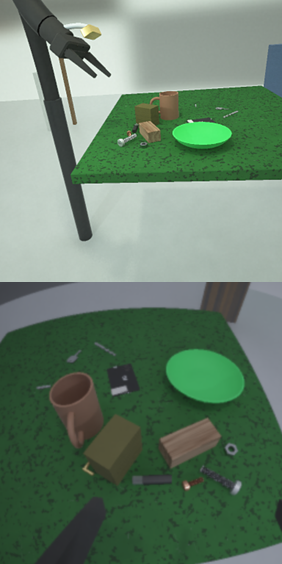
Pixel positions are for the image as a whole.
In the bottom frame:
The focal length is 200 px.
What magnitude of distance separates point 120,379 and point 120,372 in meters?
0.02

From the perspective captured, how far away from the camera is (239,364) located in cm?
44.5

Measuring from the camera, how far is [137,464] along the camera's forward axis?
0.31 meters

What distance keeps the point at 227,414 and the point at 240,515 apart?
7.36 inches

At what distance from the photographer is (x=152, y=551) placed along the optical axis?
235 mm

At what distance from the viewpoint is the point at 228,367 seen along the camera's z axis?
403mm

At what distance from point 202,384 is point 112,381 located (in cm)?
17.8

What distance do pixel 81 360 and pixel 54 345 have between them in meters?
0.13

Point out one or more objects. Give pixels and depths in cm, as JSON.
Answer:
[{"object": "bowl", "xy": [205, 376], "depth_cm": 41.0}, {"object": "plug", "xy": [152, 479], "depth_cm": 28.2}, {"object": "nut", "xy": [231, 447], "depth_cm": 31.2}, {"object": "bolt", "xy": [191, 484], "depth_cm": 27.6}, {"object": "mug", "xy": [81, 410], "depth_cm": 28.2}, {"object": "block", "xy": [189, 442], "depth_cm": 28.8}]

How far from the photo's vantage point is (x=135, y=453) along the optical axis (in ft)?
0.98

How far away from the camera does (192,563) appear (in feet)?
0.72

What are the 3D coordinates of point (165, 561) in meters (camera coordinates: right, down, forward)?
(0.025, 0.181, 0.226)

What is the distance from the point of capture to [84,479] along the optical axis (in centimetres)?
30.0

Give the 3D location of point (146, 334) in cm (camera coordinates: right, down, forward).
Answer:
(0.3, -23.5, 51.3)

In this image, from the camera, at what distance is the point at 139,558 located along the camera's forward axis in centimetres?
23.0
